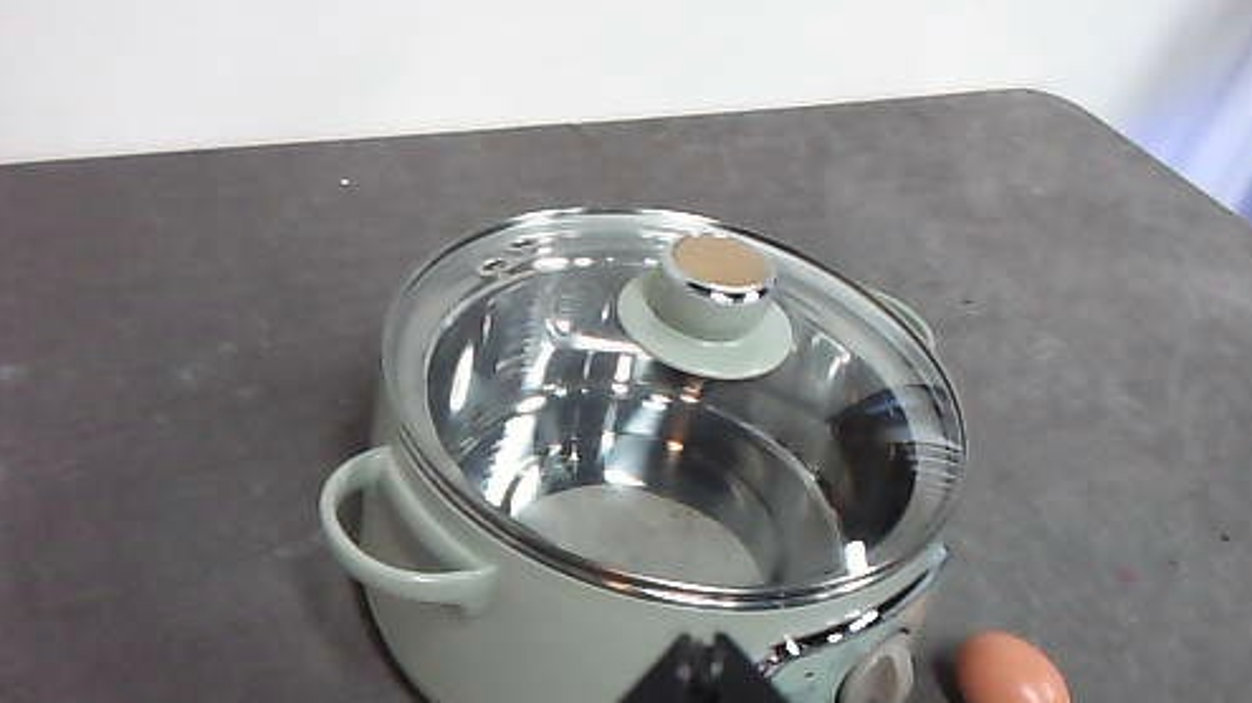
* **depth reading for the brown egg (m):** 0.520
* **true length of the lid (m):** 0.233
